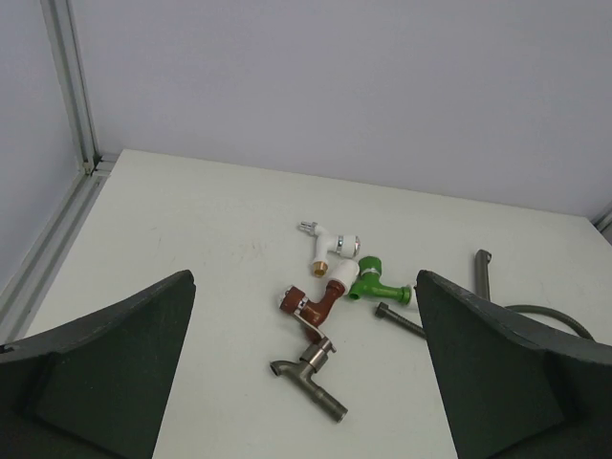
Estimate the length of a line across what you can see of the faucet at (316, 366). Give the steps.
Physical size ≈ 6.8 cm
Edge pixels: (300, 388), (333, 346)
Size in pixels = √((333 − 300)² + (388 − 346)²) = 53 px
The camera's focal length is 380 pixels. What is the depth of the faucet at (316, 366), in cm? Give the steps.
Distance from the camera = focal length × physical size ÷ size in pixels = 380 × 6.8 ÷ 53 = 48.8 cm
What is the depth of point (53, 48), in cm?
56.3
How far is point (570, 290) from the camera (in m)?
0.715
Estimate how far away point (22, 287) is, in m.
0.515
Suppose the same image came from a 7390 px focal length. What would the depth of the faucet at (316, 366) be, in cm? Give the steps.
Distance from the camera = focal length × physical size ÷ size in pixels = 7390 × 6.8 ÷ 53 = 948.2 cm
